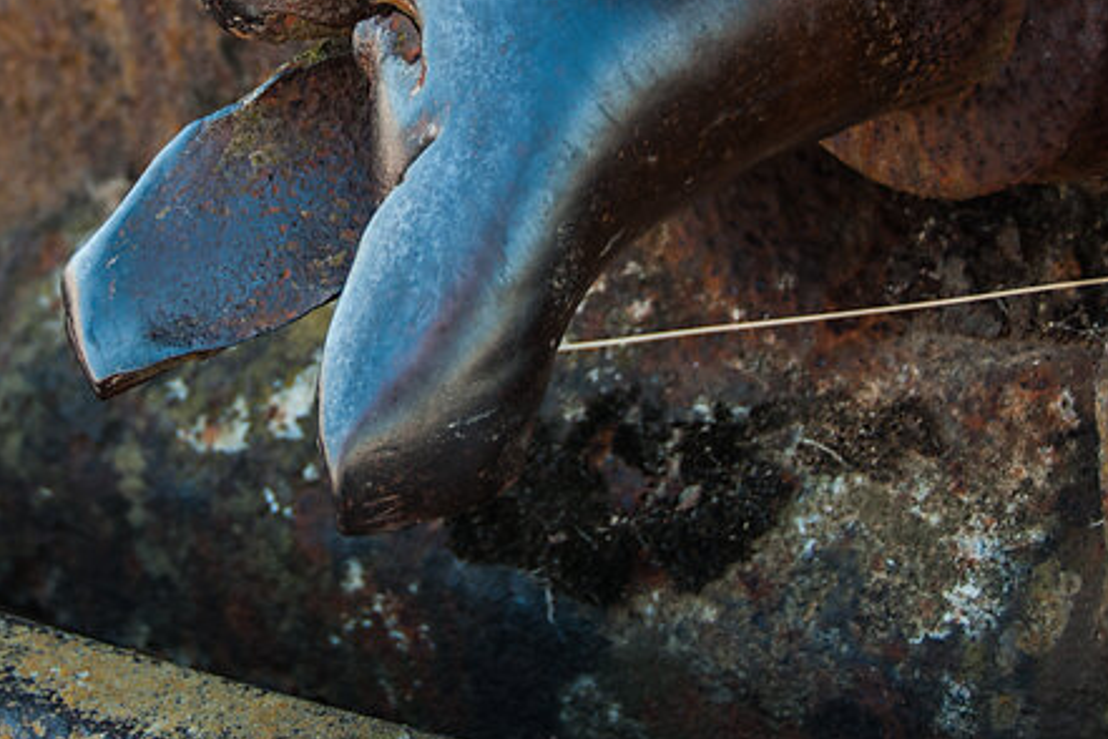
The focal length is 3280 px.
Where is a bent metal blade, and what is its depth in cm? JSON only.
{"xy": [229, 227], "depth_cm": 67.2}
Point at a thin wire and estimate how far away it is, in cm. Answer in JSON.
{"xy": [847, 315], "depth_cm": 75.6}
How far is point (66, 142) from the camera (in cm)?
90.3
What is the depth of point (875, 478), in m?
0.75
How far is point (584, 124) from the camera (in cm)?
62.1
